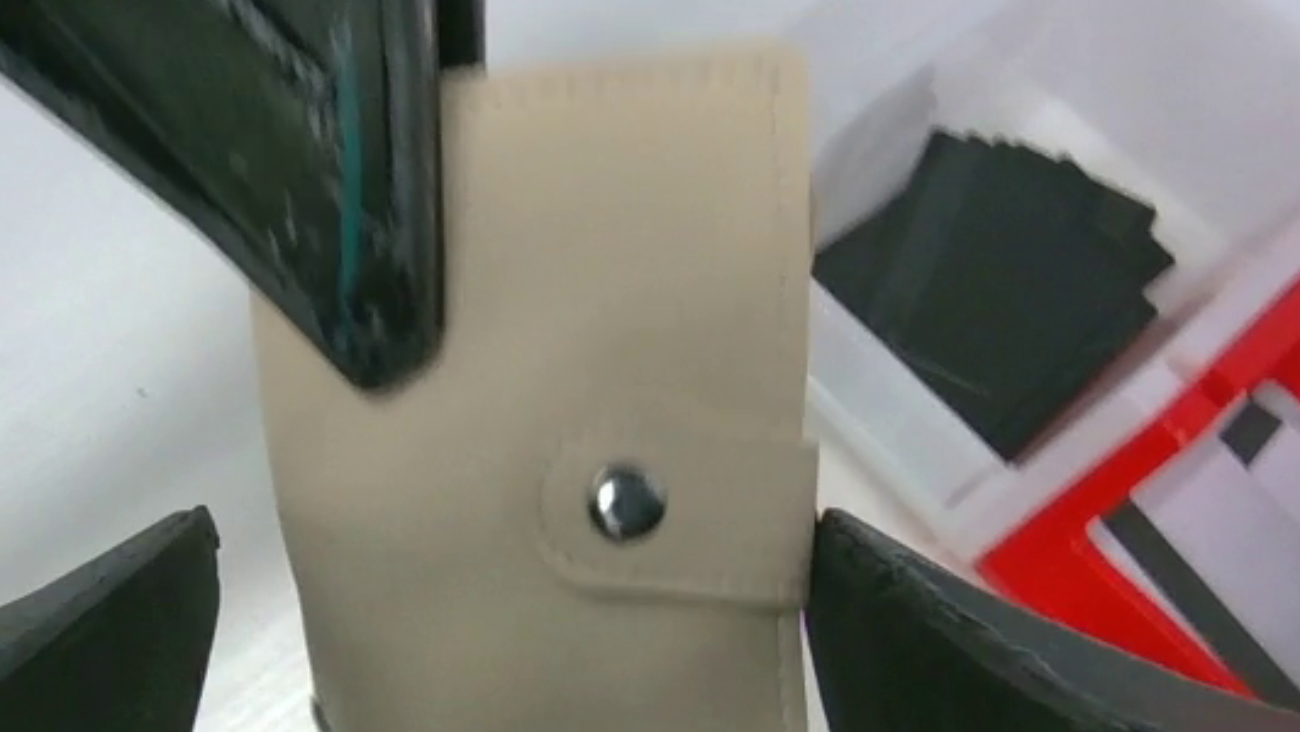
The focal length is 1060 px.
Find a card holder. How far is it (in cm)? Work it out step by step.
Pixel: (562, 713)
Opposite edges: (274, 479), (815, 469)
Size in the image = sqrt((815 - 274)^2 + (479 - 469)^2) = 541 px
Physical size ≈ 7.0 cm
Depth = focal length * physical size / size in the image = 1060 * 7.0 / 541 = 13.7 cm
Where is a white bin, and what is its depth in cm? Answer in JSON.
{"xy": [1120, 52], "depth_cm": 35.5}
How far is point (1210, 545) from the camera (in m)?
0.31
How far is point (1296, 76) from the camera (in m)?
0.31
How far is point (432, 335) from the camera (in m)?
0.13
